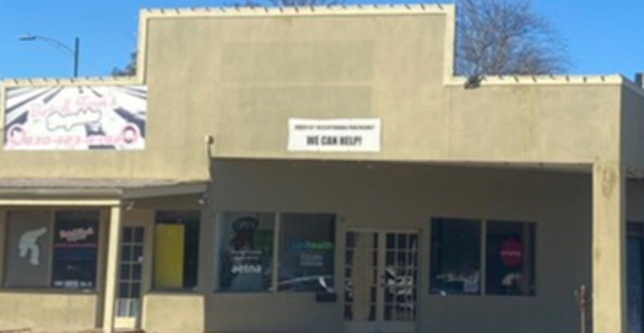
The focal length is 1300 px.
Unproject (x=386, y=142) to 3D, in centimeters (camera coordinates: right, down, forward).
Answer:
(117, -43, 2346)

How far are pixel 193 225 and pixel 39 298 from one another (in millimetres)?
3484

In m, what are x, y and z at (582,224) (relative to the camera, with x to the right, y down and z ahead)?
(5.40, 1.18, 27.11)

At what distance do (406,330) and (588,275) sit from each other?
4.08 m

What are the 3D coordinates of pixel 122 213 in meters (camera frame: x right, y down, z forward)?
(-3.87, 0.91, 25.20)

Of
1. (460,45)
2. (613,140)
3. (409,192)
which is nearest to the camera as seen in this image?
(613,140)

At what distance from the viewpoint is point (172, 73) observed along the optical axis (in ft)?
81.9

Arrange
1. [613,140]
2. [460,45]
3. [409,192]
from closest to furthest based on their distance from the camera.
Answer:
1. [613,140]
2. [409,192]
3. [460,45]

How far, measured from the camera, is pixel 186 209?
24875 millimetres

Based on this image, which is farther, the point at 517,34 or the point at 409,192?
the point at 517,34

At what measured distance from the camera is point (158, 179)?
24.9m

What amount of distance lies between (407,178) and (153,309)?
5.73 meters

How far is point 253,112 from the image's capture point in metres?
24.3

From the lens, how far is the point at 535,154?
22.6m

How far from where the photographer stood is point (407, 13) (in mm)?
23519

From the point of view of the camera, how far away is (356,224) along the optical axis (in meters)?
26.0

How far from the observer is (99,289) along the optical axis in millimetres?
25285

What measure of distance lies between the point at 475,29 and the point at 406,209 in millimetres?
22559

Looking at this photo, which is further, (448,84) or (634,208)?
(634,208)

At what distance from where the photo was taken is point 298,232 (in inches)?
1012

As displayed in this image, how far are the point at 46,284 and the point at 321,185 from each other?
5813 millimetres

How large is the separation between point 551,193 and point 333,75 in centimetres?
597

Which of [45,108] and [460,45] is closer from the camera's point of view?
[45,108]
